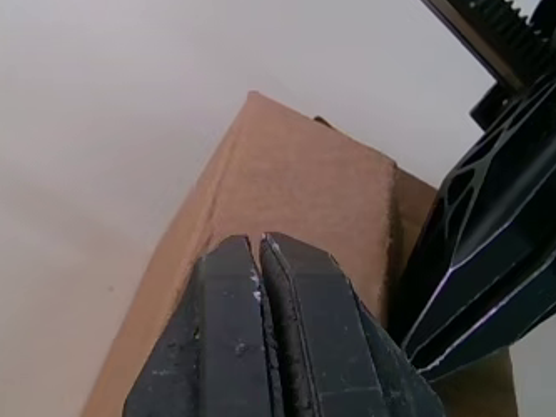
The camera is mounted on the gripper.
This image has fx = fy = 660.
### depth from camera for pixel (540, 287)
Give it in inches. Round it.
Depth: 4 inches.

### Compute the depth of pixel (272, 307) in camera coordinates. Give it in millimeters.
The camera is 76 millimeters from pixel (272, 307).

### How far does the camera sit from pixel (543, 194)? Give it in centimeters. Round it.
I'd say 12 centimeters.

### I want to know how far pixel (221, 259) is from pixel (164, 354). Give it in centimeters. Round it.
About 2 centimeters.

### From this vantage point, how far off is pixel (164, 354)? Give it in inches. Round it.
I'd estimate 3 inches.

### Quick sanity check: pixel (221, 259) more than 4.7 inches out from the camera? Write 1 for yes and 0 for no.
0

